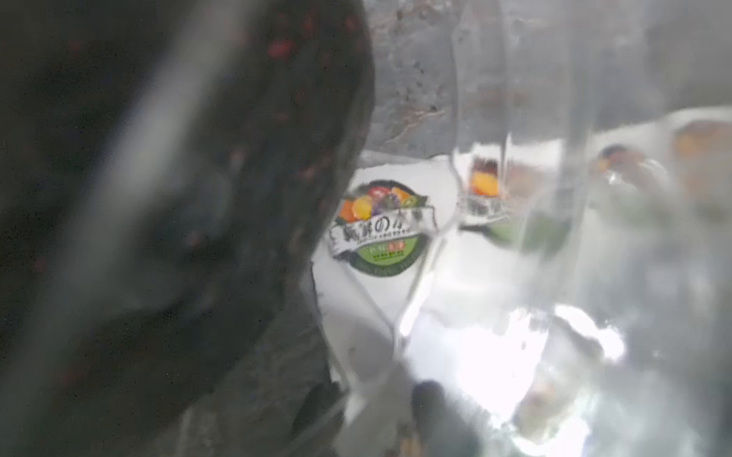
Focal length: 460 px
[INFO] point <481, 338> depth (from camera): 11.0 cm
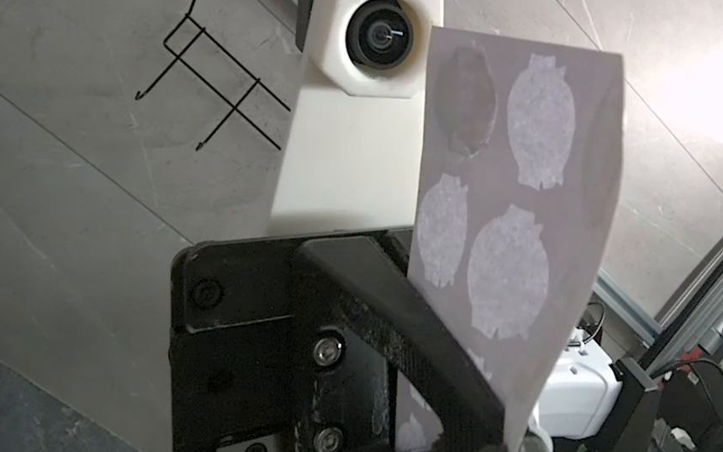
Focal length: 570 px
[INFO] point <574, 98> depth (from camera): 8.4 cm
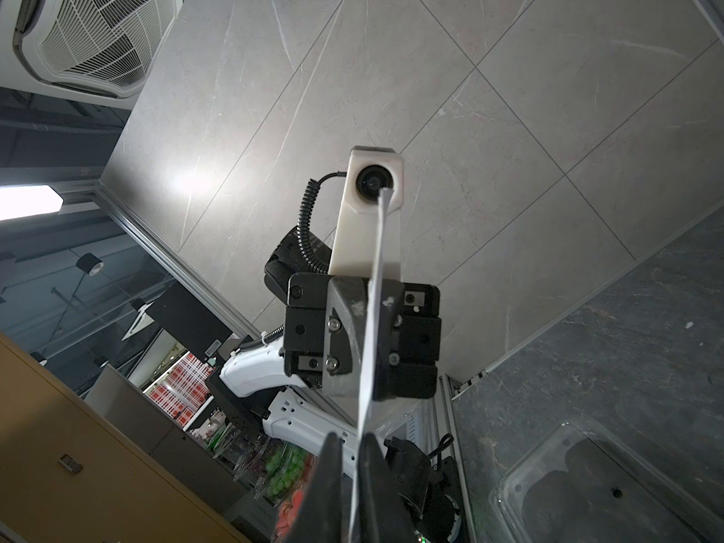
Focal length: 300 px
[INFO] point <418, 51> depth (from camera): 55.0 cm
